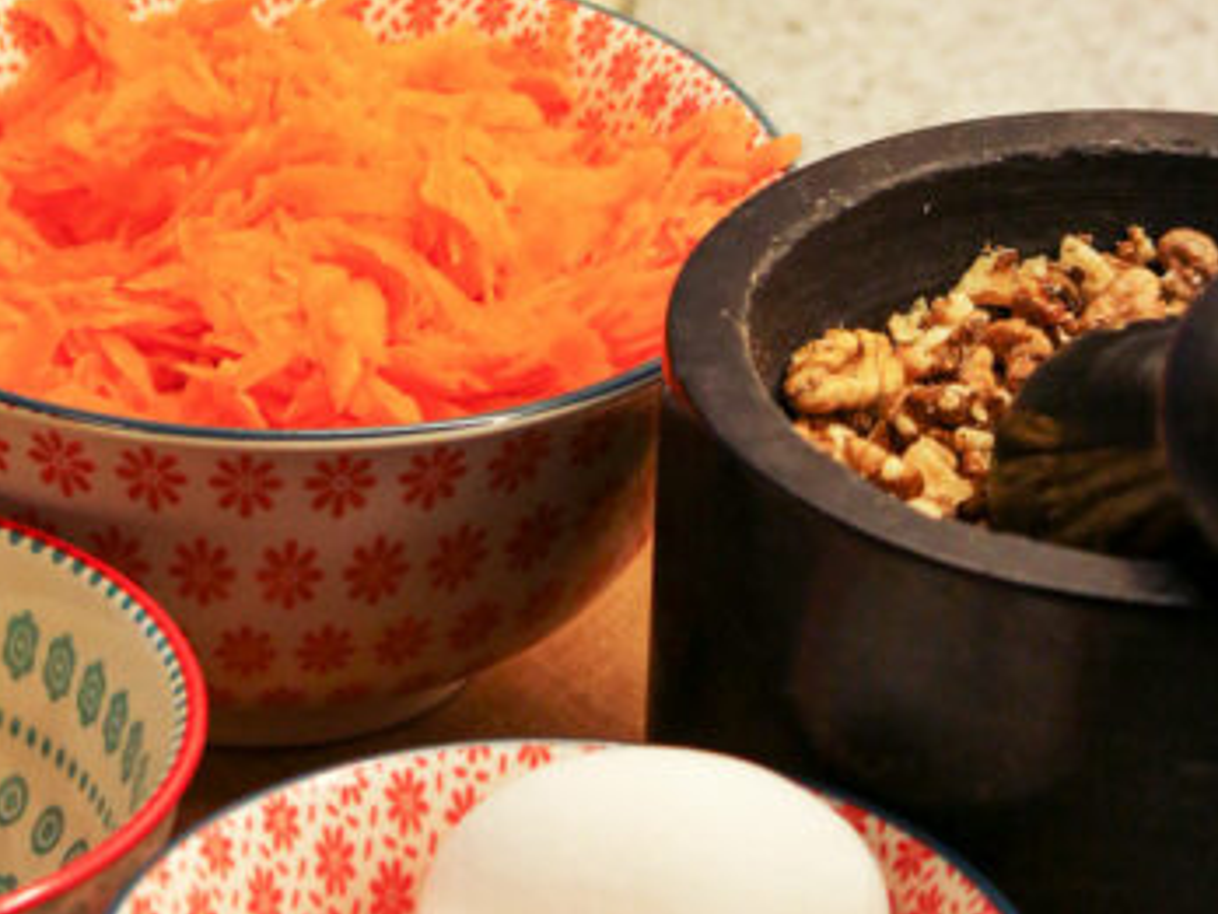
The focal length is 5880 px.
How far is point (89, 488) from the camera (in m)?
0.806
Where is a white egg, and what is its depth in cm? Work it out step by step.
Pixel: (652, 901)
Edge pixels: (421, 901), (887, 898)
Size in the image = sqrt((887 - 421)^2 + (901 - 898)^2) = 466 px
True size: about 5.8 cm
Depth = focal length * true size / size in the image = 5880 * 5.8 / 466 = 73.2 cm
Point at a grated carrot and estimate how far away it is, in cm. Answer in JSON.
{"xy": [260, 215], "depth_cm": 84.3}
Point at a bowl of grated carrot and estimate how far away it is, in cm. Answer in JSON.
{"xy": [264, 292], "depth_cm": 82.3}
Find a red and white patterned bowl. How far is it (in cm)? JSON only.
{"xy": [246, 509], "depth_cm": 80.1}
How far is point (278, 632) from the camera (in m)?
0.816
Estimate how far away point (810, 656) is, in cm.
75.7
